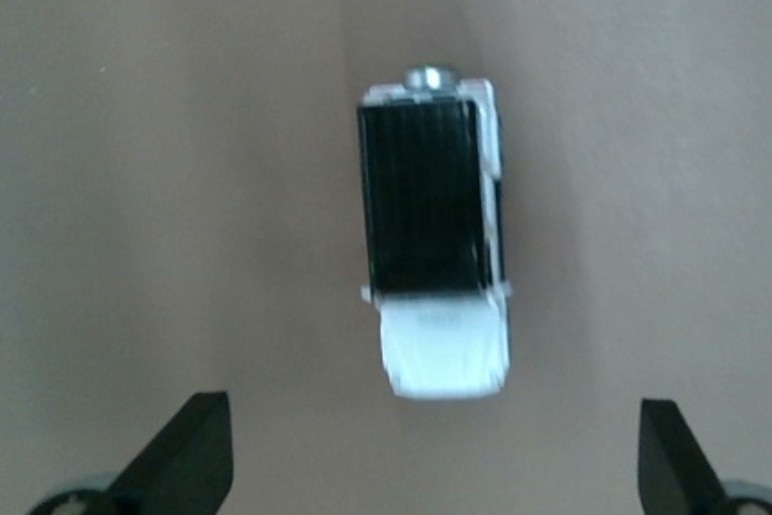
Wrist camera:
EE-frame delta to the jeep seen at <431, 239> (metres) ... 0.007 to the left; 0.025 up; 0.077 forward
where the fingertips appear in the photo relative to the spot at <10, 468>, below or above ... above
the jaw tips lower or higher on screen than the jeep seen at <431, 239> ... lower
